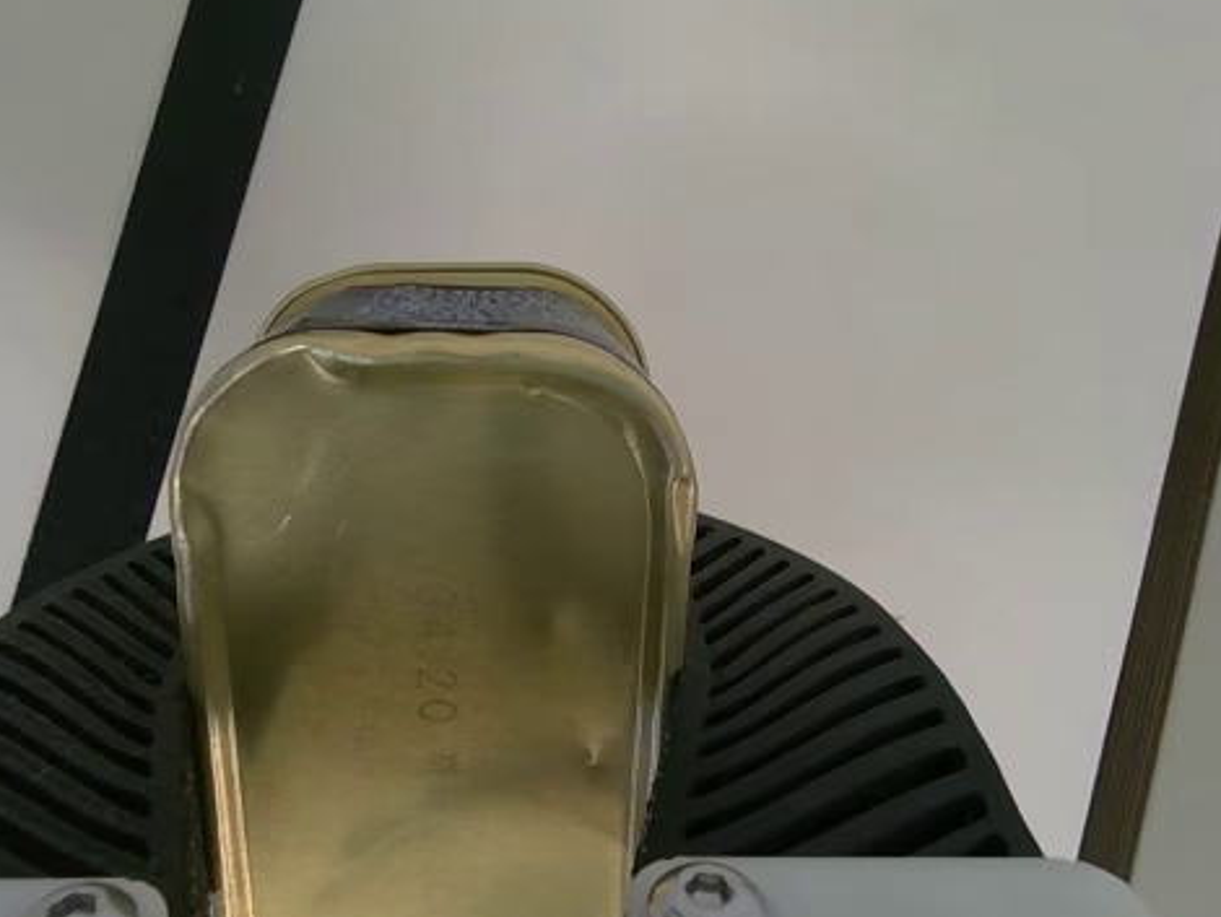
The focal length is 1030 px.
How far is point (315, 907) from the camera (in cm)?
10.2
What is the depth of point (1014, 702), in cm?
31.2
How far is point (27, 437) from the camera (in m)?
0.236
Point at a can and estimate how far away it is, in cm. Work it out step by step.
Pixel: (429, 726)
Edge pixels: (199, 701), (664, 692)
Apparent size = √((664 - 199)² + (701 - 692)²) = 465 px
True size ≈ 4.3 cm
Distance from the camera = focal length · true size / apparent size = 1030 · 4.3 / 465 = 9.5 cm
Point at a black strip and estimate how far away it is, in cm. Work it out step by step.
Pixel: (159, 307)
Edge pixels: (119, 246), (221, 276)
Apparent size = √((221 - 119)² + (276 - 246)²) = 106 px
True size ≈ 2.4 cm
Distance from the camera = focal length · true size / apparent size = 1030 · 2.4 / 106 = 23.3 cm
